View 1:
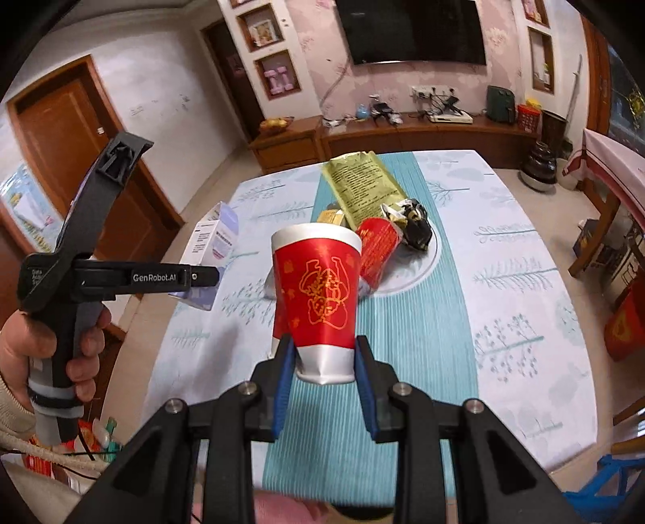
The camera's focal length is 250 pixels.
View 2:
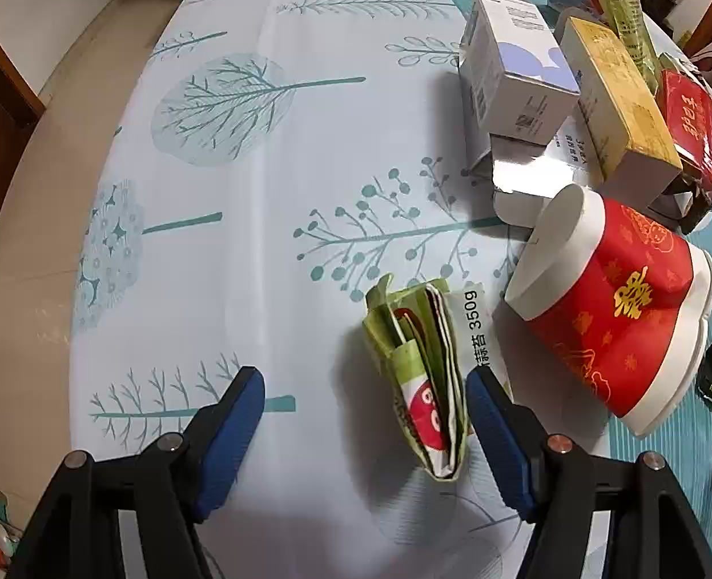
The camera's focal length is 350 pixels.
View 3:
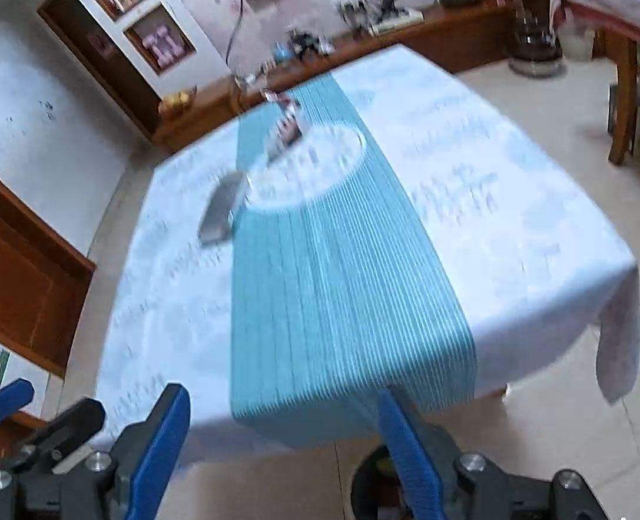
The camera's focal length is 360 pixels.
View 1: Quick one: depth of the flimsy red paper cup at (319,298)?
The picture puts the flimsy red paper cup at (319,298) at a depth of 4.4 inches.
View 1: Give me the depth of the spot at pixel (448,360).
Seen from the camera, the spot at pixel (448,360) lies at a depth of 9.4 inches.
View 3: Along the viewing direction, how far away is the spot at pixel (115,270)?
The range from the camera to the spot at pixel (115,270) is 80.7 inches.
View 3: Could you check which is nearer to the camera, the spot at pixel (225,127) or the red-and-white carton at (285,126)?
Between the red-and-white carton at (285,126) and the spot at pixel (225,127), the nearer to the camera turns out to be the red-and-white carton at (285,126).
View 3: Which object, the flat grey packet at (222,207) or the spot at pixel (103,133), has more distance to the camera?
Ranking the flat grey packet at (222,207) and the spot at pixel (103,133) by depth, the farther comes out as the spot at pixel (103,133).
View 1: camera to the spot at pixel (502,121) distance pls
Looking through the camera, the spot at pixel (502,121) is about 49.9 inches away.
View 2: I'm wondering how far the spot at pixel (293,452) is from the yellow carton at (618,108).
The yellow carton at (618,108) and the spot at pixel (293,452) sit about 8.0 inches from each other.
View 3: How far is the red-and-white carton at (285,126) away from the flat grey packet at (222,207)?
The segment joining the red-and-white carton at (285,126) and the flat grey packet at (222,207) has a length of 6.8 inches.
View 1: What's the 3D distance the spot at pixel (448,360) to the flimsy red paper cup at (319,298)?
The segment joining the spot at pixel (448,360) and the flimsy red paper cup at (319,298) has a length of 8.2 inches.
